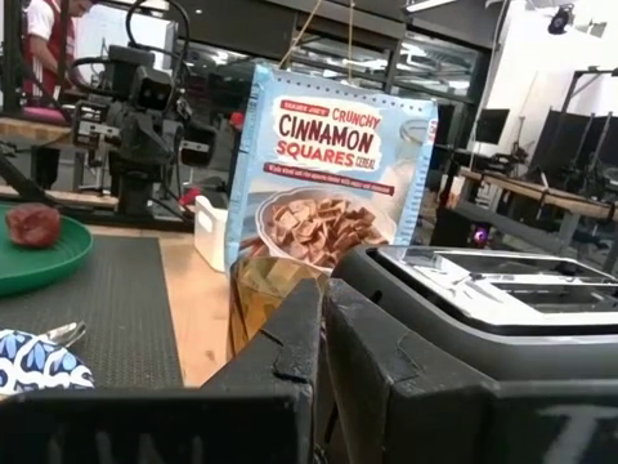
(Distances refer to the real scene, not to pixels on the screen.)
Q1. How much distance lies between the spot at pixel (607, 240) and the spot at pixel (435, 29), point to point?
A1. 271.2 centimeters

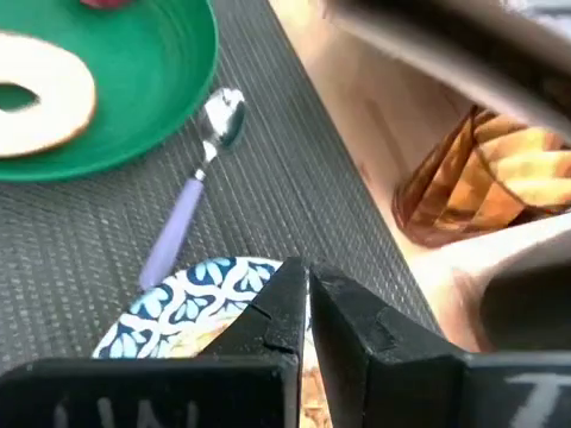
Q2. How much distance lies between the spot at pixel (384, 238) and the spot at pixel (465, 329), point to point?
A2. 9.2 centimeters

